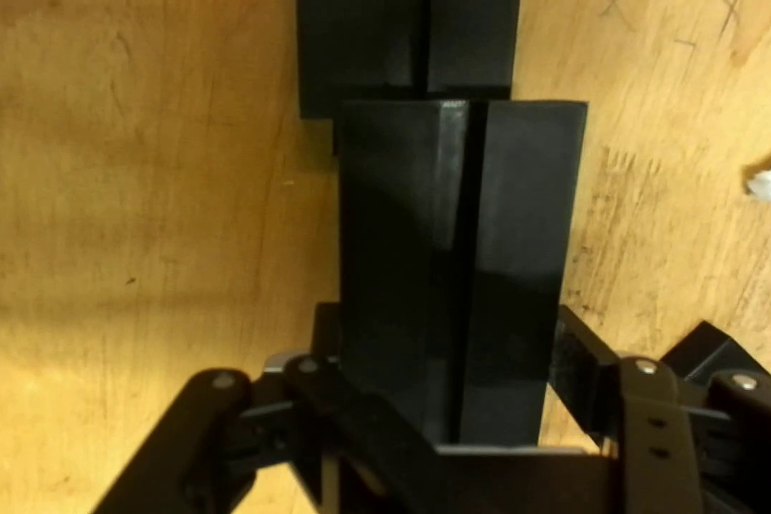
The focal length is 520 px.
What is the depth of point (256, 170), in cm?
17.4
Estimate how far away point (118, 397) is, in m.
0.199
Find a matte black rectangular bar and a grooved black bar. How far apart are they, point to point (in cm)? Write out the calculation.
Matte black rectangular bar: at (535, 129), depth ≈ 12.7 cm
Grooved black bar: at (472, 23), depth ≈ 13.1 cm
Gap across the image ≈ 3.1 cm
Depth gap = 13.1 - 12.7 = 0.4 cm
Straight-line distance = √(gap across the image² + depth gap²) = √(3.1² + 0.4²) = 3.1 cm
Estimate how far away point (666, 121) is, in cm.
17.7
